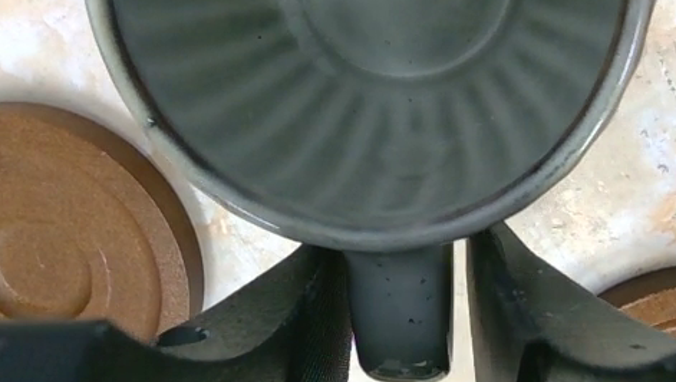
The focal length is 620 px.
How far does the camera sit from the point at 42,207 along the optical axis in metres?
0.205

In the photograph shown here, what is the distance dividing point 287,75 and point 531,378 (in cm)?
8.6

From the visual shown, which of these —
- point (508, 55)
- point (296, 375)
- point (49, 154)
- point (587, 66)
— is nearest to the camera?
point (296, 375)

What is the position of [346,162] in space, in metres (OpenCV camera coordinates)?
(0.002, -0.006, 0.127)

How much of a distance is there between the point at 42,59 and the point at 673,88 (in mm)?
187

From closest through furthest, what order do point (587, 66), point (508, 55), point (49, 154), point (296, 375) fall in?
point (296, 375) < point (587, 66) < point (508, 55) < point (49, 154)

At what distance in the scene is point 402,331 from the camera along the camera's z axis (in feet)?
0.394

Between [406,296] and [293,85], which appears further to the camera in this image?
[293,85]

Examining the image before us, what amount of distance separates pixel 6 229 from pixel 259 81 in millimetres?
125

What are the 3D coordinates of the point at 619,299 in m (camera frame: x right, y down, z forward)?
(0.083, 0.032, 0.177)

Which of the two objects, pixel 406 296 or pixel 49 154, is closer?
pixel 406 296

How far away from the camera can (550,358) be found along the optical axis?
68 mm

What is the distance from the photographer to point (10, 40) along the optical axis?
0.198 m

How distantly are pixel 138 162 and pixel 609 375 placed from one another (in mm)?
172

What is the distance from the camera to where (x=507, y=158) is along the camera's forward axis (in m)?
0.112

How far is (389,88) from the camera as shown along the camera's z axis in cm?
15.2

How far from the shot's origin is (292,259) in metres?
0.110

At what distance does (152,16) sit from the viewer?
11.2cm

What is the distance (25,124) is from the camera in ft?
0.633

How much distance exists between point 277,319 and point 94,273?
0.146 meters

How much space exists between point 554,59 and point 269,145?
0.193 ft

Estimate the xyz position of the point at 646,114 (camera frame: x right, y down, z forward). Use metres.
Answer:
(0.087, -0.021, 0.164)

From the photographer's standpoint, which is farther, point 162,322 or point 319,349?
point 162,322
